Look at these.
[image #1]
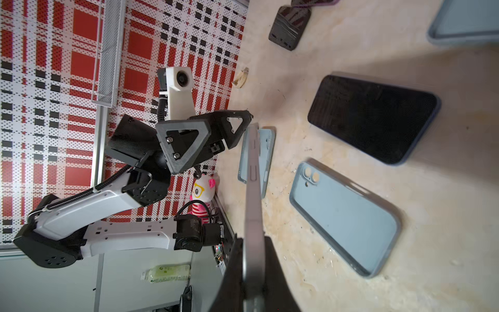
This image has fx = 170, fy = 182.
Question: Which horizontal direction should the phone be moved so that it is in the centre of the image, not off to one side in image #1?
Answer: left

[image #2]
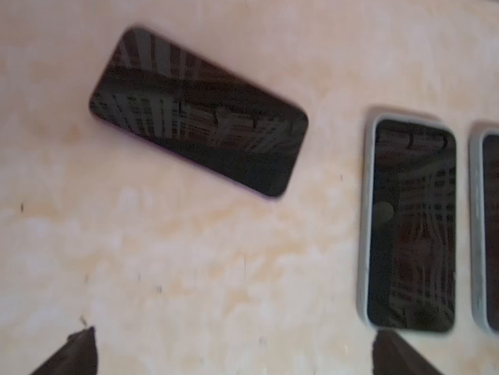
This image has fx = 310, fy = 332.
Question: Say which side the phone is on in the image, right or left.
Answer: left

